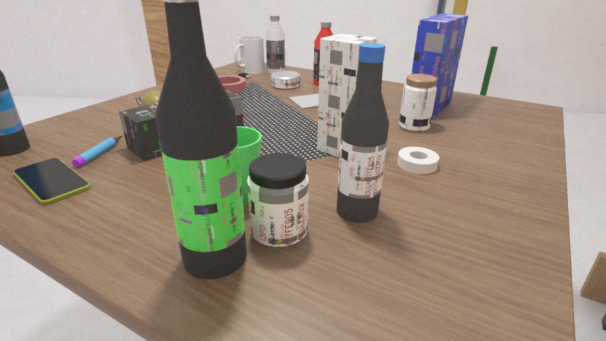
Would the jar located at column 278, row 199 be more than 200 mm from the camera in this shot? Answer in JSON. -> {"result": true}
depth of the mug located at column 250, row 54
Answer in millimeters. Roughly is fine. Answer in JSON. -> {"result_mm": 1190}
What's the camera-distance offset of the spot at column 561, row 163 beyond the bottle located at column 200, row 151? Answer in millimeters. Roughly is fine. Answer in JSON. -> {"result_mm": 334}
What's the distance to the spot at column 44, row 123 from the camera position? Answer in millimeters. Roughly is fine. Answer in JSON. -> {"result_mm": 834}
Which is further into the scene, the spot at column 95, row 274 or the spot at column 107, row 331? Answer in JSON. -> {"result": "spot at column 107, row 331"}
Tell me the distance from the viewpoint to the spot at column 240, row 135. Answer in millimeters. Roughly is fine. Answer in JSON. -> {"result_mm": 567}
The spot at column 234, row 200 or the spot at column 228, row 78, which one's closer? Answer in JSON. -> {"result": "spot at column 234, row 200"}
